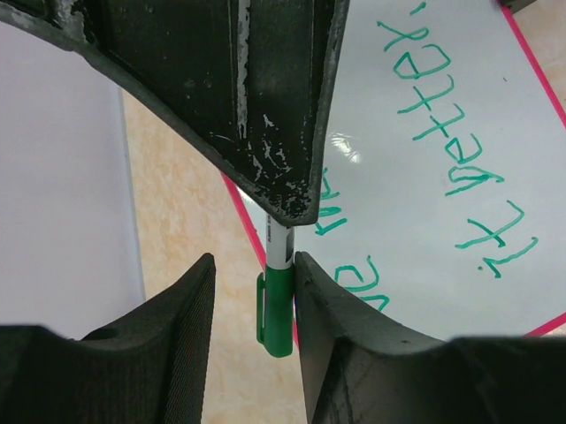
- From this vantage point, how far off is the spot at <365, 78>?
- 300mm
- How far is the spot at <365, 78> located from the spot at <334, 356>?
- 269mm
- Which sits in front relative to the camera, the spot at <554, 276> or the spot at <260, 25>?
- the spot at <260, 25>
